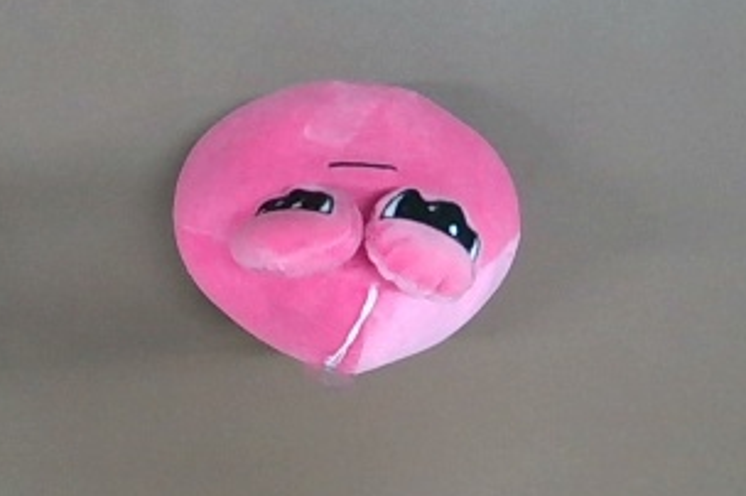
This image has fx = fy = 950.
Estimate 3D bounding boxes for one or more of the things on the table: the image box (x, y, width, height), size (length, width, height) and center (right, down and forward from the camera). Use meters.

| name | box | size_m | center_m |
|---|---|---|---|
| pink plush toy | [174, 81, 346, 295] | [0.170, 0.149, 0.183] | [-0.015, -0.018, 0.511] |

